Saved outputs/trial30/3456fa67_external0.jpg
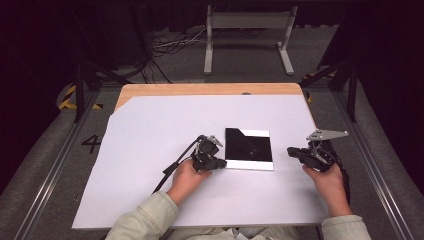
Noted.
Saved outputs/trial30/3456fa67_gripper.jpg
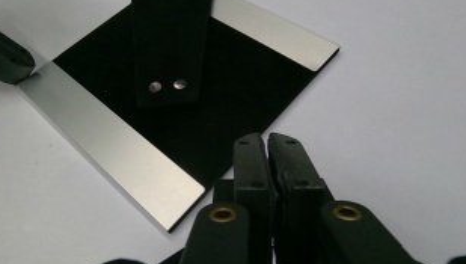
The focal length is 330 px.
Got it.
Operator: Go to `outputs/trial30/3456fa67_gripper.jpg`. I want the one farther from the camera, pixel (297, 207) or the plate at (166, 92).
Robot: the plate at (166, 92)
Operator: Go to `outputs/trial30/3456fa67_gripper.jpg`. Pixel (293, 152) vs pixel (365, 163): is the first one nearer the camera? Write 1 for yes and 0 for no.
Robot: 1
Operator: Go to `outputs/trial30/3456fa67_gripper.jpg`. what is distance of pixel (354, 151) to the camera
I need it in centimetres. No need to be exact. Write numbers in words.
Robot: eighteen centimetres
